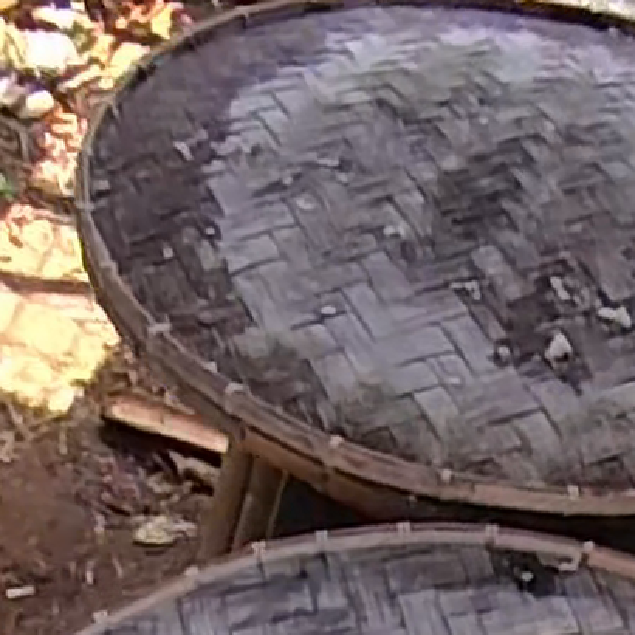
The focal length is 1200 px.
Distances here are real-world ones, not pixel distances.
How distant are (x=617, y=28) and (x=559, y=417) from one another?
60.1 centimetres

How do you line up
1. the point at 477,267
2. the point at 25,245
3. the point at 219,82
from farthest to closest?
the point at 25,245 → the point at 219,82 → the point at 477,267

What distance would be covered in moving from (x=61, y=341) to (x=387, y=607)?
39.36 inches

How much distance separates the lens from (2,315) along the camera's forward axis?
1.644 metres

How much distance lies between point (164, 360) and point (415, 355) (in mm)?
172

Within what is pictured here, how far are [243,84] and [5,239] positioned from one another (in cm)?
75.1

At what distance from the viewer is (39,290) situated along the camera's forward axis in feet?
5.456

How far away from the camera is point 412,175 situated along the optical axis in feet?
3.165

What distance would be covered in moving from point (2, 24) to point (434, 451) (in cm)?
133.4

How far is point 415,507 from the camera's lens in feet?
2.457

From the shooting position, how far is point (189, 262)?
89.0cm

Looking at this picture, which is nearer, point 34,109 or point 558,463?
point 558,463

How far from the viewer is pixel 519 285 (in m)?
0.893

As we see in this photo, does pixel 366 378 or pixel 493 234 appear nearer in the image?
pixel 366 378

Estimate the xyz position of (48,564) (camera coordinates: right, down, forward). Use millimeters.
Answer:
(-317, 293, 1426)

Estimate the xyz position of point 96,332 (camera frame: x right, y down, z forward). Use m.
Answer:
(-0.294, 0.021, 1.635)

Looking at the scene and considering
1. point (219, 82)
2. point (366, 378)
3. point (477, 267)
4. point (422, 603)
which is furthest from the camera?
point (219, 82)

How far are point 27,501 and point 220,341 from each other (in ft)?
2.433

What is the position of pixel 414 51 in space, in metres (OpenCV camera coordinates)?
(0.091, -0.245, 1.131)

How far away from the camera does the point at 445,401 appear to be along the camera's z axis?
2.642 feet

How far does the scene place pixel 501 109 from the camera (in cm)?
104.5

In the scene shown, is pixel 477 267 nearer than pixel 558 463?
No

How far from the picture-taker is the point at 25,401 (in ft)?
5.133
